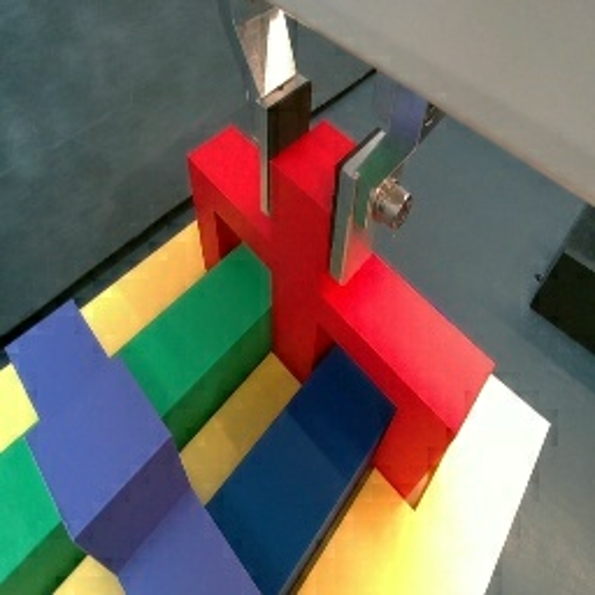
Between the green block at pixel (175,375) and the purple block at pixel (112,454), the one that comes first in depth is the purple block.
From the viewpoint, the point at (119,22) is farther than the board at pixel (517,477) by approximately 13 cm.
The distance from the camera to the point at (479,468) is 18 cm.
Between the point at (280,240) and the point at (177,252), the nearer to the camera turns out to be the point at (280,240).
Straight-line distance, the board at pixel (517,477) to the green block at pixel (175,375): 17 cm.
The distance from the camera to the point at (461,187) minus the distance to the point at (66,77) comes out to 9 cm.
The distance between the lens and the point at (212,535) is 12 cm.
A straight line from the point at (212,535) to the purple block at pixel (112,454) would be 4 cm long.
